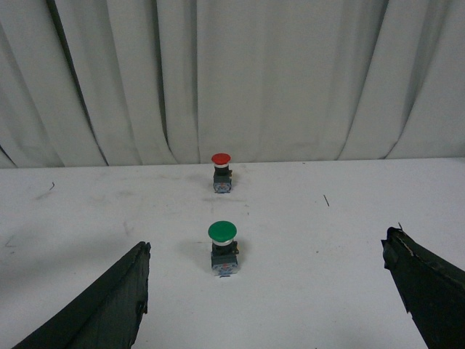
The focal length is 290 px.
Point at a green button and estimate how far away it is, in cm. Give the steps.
Position in the image: (221, 230)
Endpoints: (208, 231), (236, 231)
Span in the image = 236 − 208 = 28 px
Actual span ≈ 3.6 cm
Distance from the camera = focal length × actual span / span in the image = 290 × 3.6 / 28 = 37.3 cm
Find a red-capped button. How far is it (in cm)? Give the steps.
Position in the image: (220, 159)
Endpoints: (211, 159), (230, 159)
Span in the image = 230 − 211 = 19 px
Actual span ≈ 3.7 cm
Distance from the camera = focal length × actual span / span in the image = 290 × 3.7 / 19 = 56.5 cm
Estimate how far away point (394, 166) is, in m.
0.668
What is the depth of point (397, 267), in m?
0.094
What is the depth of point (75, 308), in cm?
6.8
